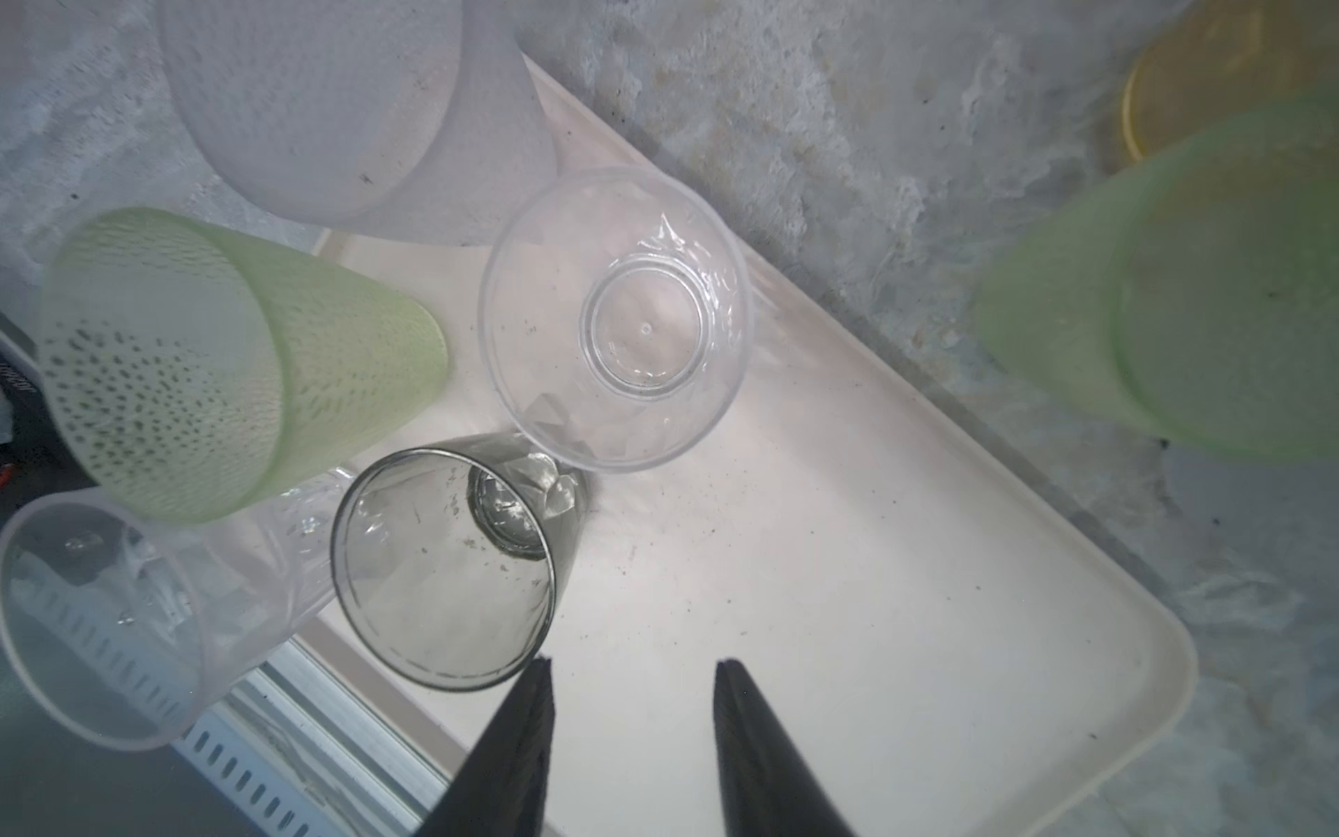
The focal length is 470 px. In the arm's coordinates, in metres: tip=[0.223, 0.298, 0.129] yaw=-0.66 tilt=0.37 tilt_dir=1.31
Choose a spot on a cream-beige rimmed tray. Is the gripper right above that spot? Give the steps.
Cream-beige rimmed tray: pixel (964, 660)
Where the gripper would land: (669, 503)
Offset right in the image ≈ 0.125 m
Offset up in the image ≈ -0.060 m
Image right, in the arm's axes = (cos(yaw), sin(yaw)) = (cos(-0.66), sin(-0.66)) = (0.790, -0.613)
Image up, in the arm's axes = (-sin(yaw), cos(yaw)) = (0.613, 0.790)
Move = offset right × image right + offset up × image up = 0.125 × (0.790, -0.613) + (-0.060) × (0.613, 0.790) = (0.062, -0.124) m
Target = tip + move = (0.223, 0.298) + (0.062, -0.124) = (0.285, 0.174) m
Distance to move = √(0.062² + (-0.124)²) = 0.139 m
Lined up (within 0.02 m)? 0.139 ≥ 0.02, so no
